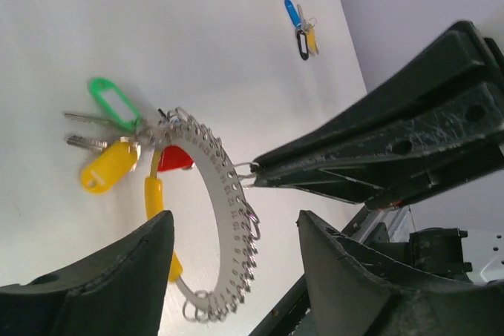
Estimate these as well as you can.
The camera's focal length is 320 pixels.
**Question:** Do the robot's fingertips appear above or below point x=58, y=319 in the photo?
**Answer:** above

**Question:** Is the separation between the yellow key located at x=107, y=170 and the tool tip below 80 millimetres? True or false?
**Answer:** false

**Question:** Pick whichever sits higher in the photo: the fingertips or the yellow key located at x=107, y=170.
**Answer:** the yellow key located at x=107, y=170

